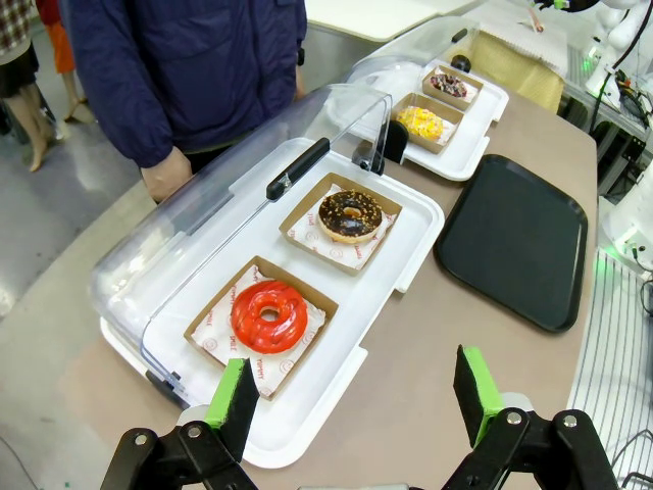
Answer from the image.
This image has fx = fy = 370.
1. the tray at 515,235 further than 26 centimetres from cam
yes
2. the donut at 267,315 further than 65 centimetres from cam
no
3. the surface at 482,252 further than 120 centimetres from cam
no
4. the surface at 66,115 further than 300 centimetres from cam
no
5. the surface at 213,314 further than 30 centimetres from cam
yes
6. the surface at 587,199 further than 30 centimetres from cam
yes
